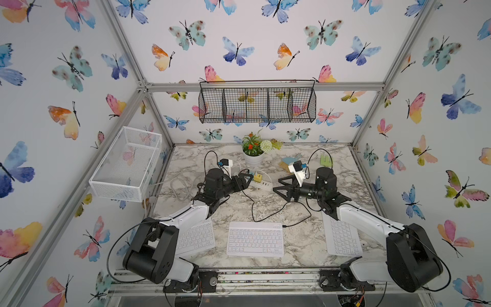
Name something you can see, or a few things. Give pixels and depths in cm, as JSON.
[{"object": "potted artificial plant", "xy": [254, 149], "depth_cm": 100.6}]
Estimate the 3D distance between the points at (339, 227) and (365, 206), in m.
0.20
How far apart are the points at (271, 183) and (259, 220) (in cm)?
20.9
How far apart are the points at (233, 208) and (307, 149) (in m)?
0.60
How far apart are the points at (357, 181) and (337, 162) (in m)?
0.15
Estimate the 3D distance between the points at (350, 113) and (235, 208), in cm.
82.9
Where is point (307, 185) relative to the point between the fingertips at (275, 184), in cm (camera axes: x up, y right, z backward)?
0.6, 11.1, 6.2
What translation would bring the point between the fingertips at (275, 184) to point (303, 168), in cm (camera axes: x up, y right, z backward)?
6.8, 9.4, 7.1
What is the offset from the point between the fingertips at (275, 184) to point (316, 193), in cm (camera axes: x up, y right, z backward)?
-1.9, 13.4, 10.2
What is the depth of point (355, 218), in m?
0.56
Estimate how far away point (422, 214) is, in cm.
76.9
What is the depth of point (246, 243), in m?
0.85
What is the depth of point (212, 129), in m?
1.20
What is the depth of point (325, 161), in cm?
114.2
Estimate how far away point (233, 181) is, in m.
0.78
